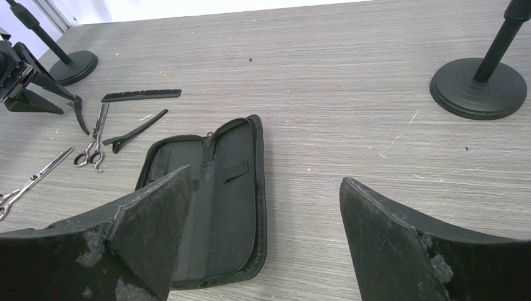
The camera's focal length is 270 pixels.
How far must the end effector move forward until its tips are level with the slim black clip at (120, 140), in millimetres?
I'd say 211 millimetres.
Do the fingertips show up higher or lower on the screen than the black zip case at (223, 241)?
In the photo, the fingertips appear higher than the black zip case at (223, 241).
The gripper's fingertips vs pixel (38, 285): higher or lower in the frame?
In the frame, the gripper's fingertips appear higher than pixel (38, 285).
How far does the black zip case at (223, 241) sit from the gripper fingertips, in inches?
Approximately 7.2 inches.
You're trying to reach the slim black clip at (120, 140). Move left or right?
Going by the photo, left.
